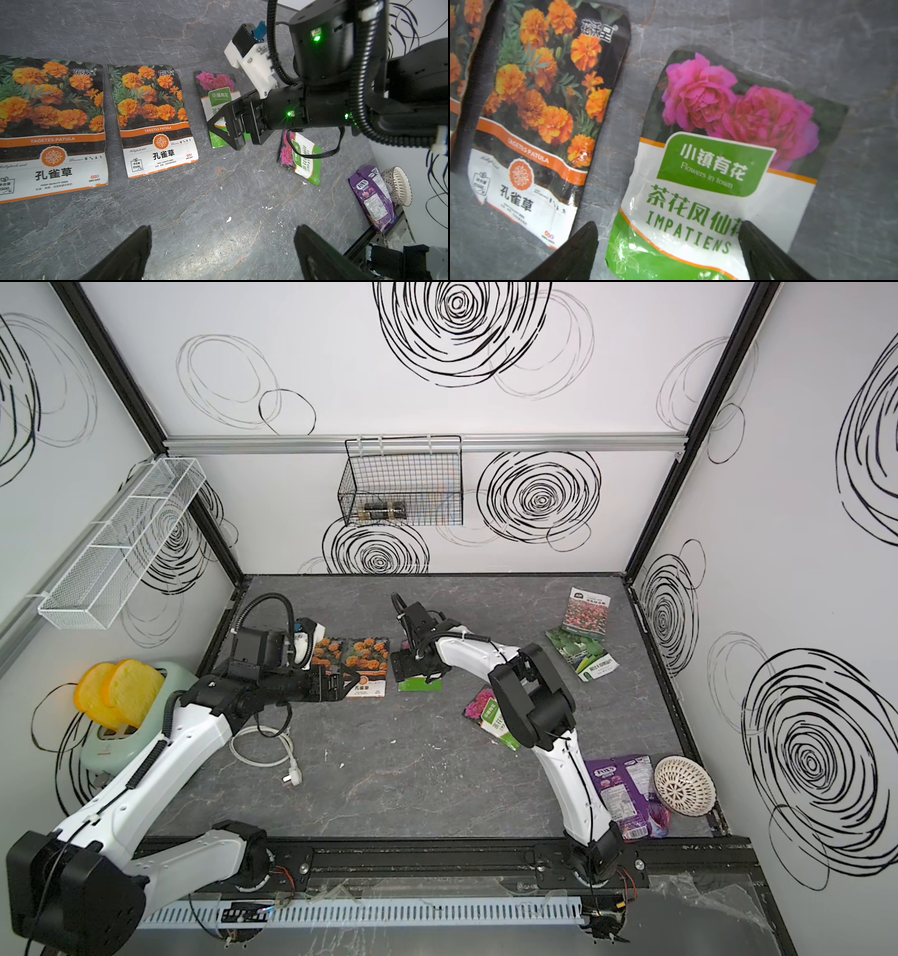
By how much, and which way, is the pink packet @ (716, 170) off to the side of the gripper? Reply in plain English.
=> Approximately 27 mm right.
how far do I still have to push forward to be even with the pink packet @ (716, 170)
Reply in plain English.
=> Approximately 11 mm.
As seen by the hand camera, should the hand move up or down to line up on the pink packet @ (716, 170)? Reply in plain English.
=> Up, toward the pink packet @ (716, 170).
